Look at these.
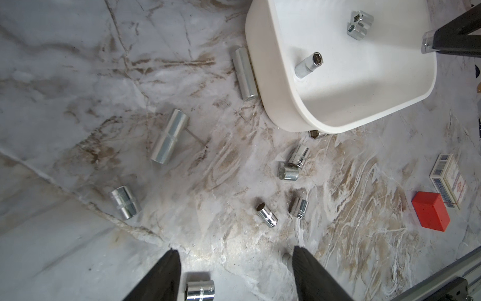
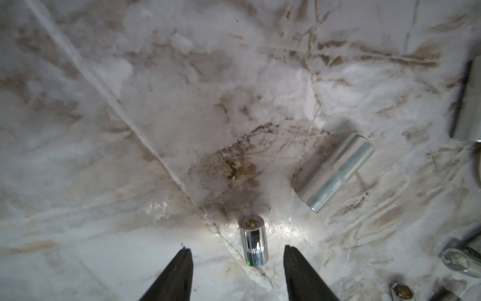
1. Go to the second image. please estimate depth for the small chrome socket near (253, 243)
It's roughly 4.0 in from the lens.
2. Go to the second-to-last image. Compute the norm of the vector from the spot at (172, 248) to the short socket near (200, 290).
Somewhere around 1.7 in.
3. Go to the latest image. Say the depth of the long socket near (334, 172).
Its depth is about 3.9 in.
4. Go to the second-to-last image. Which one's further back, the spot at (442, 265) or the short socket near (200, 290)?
That's the spot at (442, 265).
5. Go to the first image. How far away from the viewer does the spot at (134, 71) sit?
It's roughly 6.2 in from the lens.
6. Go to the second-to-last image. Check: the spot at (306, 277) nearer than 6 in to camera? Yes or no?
yes
